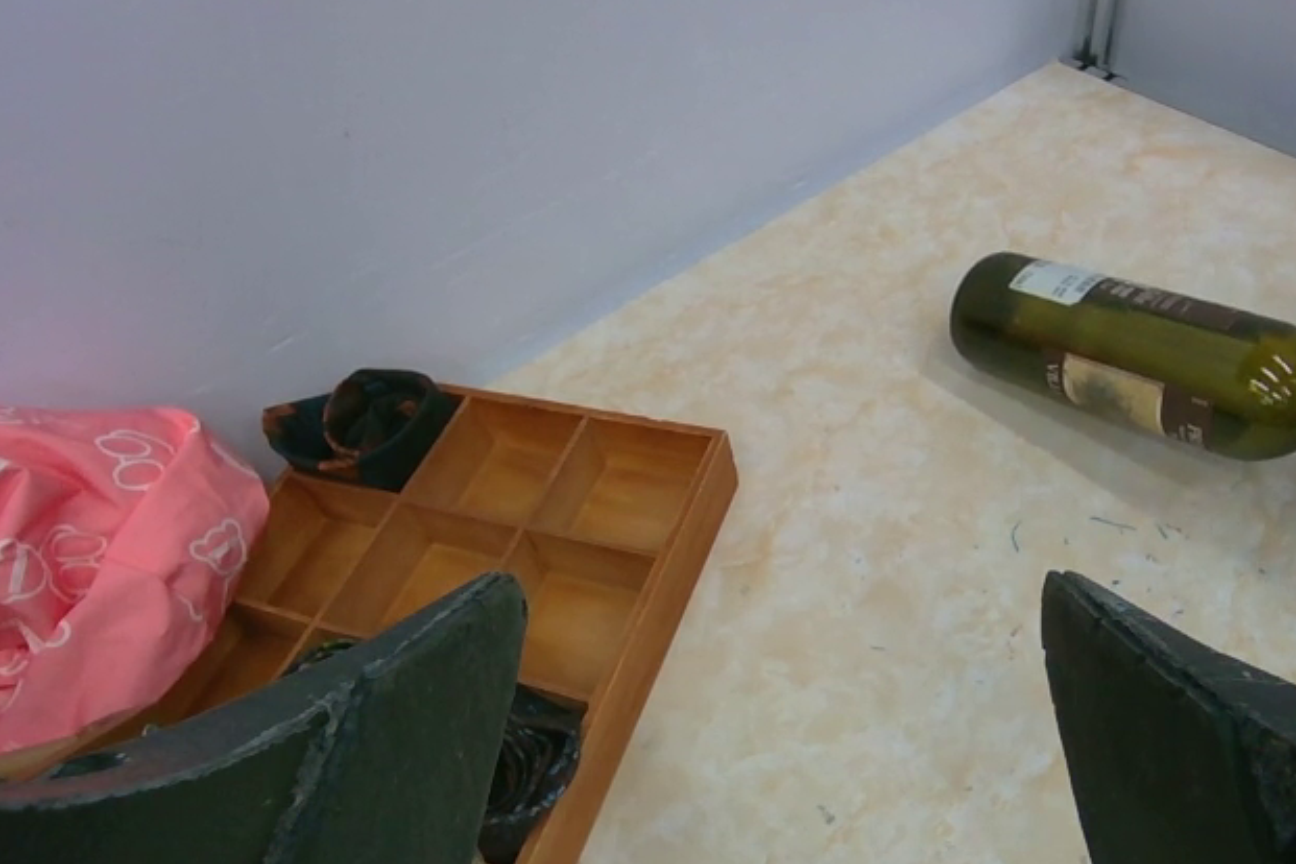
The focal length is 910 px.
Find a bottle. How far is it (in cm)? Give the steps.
Position in the image: (1171, 364)
Edges: (1138, 427), (1176, 294)
Size in the image = √((1176 − 1138)² + (427 − 294)²) = 138 px
Actual size ≈ 7.3 cm
Depth = focal length × actual size / size in the image = 910 × 7.3 / 138 = 48.1 cm
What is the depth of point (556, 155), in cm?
59.7
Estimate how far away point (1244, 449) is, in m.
0.456
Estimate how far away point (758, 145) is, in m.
0.695
